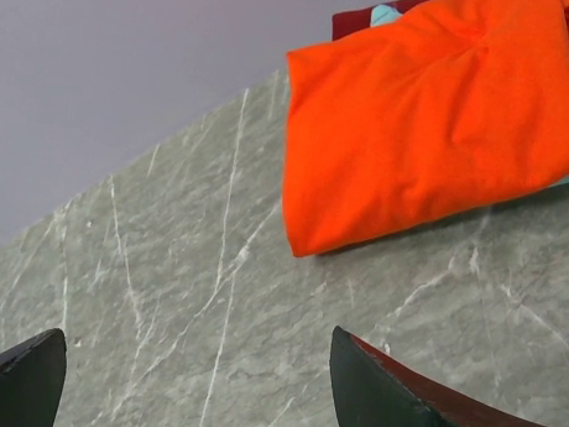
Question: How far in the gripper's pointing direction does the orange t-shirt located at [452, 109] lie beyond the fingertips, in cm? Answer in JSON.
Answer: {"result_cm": 22.5}

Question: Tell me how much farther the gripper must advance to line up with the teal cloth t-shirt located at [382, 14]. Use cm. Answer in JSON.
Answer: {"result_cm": 39.8}

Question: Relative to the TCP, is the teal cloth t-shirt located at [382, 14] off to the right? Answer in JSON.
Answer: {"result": true}

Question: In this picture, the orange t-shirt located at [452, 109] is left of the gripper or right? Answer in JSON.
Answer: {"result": "right"}

